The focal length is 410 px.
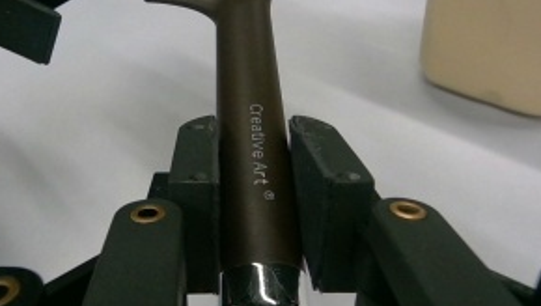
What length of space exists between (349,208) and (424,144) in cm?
16.2

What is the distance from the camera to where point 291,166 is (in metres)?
0.09

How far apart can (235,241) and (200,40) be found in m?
0.27

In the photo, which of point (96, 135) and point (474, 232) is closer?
point (474, 232)

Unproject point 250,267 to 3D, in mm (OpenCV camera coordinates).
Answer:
(-4, 22, 77)

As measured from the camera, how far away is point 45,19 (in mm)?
163

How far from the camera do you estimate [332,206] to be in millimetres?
74

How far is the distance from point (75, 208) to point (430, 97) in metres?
0.21

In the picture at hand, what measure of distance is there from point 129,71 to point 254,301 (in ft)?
0.90

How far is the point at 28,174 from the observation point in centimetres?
24.6

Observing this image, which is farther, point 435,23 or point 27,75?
point 27,75

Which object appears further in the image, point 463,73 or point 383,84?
point 383,84

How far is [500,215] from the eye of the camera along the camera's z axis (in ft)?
0.62

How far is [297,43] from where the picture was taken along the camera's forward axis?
0.985 feet

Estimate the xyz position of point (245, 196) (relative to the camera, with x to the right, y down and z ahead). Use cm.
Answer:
(-0.5, 0.9, 8.4)

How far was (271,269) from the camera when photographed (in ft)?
0.25

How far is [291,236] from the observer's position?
0.08 m

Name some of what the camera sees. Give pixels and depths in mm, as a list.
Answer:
- cup (519,21): 188 mm
